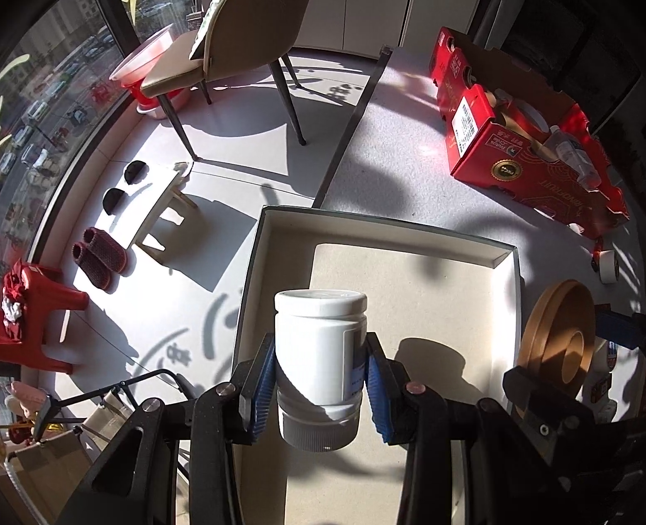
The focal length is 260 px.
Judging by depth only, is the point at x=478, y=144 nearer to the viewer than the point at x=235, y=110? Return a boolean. true
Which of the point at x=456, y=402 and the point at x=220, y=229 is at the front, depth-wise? the point at x=456, y=402
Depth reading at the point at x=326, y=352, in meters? 0.089 m
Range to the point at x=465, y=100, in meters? 0.184 m
